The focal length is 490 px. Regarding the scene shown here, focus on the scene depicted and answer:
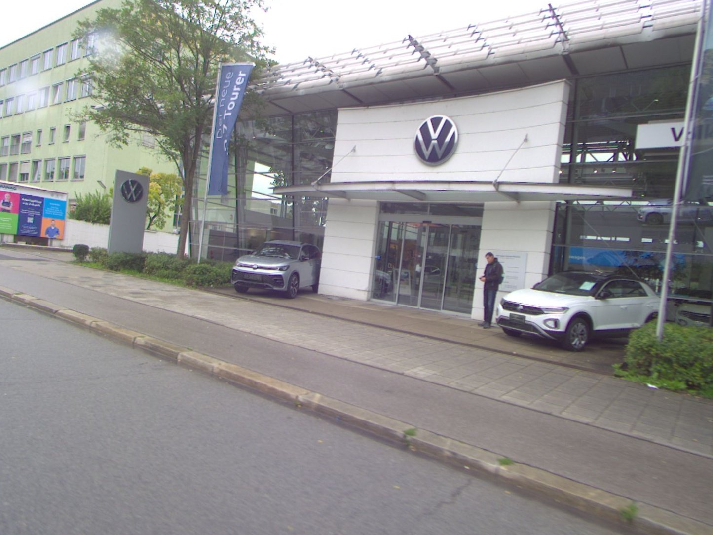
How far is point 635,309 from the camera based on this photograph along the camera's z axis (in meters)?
10.7

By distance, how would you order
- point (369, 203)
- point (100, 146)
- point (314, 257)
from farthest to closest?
point (100, 146) → point (314, 257) → point (369, 203)

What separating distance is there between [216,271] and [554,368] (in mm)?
10855

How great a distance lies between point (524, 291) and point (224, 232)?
1819 centimetres

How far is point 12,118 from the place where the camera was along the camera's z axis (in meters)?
47.7

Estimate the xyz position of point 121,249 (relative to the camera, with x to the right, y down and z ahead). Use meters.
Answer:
(-9.41, -0.68, 19.10)

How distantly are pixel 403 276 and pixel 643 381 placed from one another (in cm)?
951

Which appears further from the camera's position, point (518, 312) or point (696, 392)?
point (518, 312)

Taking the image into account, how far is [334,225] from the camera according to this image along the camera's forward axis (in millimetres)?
16239

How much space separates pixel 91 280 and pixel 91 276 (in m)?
1.43

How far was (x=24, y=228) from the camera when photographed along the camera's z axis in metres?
26.3

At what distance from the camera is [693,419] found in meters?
6.12

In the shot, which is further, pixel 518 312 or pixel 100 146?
pixel 100 146

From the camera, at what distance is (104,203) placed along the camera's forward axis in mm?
30751

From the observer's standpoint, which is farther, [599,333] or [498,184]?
[498,184]

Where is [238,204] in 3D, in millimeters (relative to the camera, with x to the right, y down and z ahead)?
(-5377, -2758, 21864)

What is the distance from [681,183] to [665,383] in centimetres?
311

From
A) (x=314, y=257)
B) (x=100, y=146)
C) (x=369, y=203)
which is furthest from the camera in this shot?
(x=100, y=146)

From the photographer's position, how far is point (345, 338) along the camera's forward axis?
9172mm

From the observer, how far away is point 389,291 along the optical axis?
1704cm

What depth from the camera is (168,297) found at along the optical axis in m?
12.4

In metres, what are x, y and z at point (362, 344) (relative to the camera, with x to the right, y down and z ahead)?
(0.11, 1.31, 8.60)

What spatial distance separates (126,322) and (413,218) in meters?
9.02
